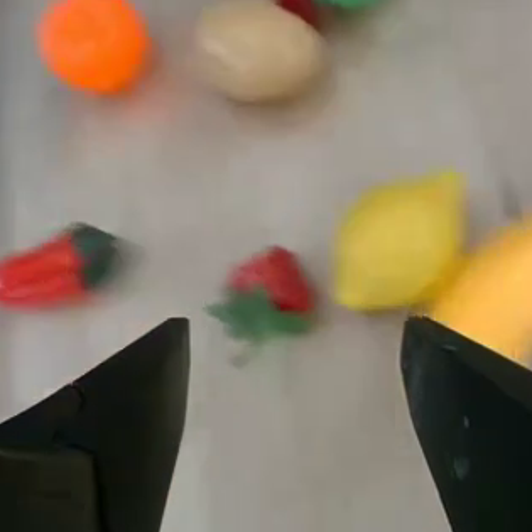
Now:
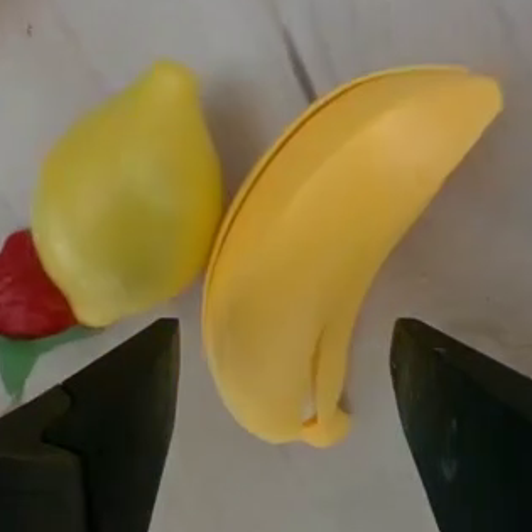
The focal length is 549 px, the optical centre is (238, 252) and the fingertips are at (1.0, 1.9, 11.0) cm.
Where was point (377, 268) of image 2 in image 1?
out of view
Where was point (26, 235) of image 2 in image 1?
[282, 249]
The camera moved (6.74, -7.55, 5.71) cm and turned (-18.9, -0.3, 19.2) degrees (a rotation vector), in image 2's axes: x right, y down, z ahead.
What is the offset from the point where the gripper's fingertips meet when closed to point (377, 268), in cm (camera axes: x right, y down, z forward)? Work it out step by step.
Same point in image 1: out of view, so can't triangulate
Estimated depth ~ 11.1 cm
Right of the camera = (x - centre x) * depth / focal length = (377 - 238) * 11.1 / 549 = 2.8 cm
Down from the camera = (y - centre y) * depth / focal length = (268 - 252) * 11.1 / 549 = 0.3 cm
From the fingertips = (right, down, depth) - fingertips = (2.8, 0.3, 11.1) - (1.0, 1.9, 11.0) = (1.8, -1.6, 0.1) cm
Would the fingertips close on that exact spot? maybe
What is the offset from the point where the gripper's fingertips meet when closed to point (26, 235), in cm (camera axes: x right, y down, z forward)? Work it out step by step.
Same point in image 1: (282, 249)
Lens distortion: small
Corrected for the turn = (282, 249) rotated by (18.9, 0.3, -19.2) degrees = (252, 48)
Parallax in x = 252 - 26 = 226 px
Pixels from centre = 252 - 238 = 14 px
Depth = (focal length * move right - pixels from centre * move ahead) / parallax = (549 * 6.74 - 14 * 5.71) / 226 = (3700.26 - 79.94) / 226 = 3620.32 / 226 = 16.0 cm
Right of the camera = (x - centre x) * depth / focal length = (26 - 238) * 16.0 / 549 = -6.2 cm
Down from the camera = (y - centre y) * depth / focal length = (235 - 252) * 16.0 / 549 = -0.5 cm
From the fingertips = (right, down, depth) - fingertips = (-6.2, -0.5, 16.0) - (1.0, 1.9, 11.0) = (-7.2, -2.4, 5.0) cm
Would the fingertips close on that exact spot? no
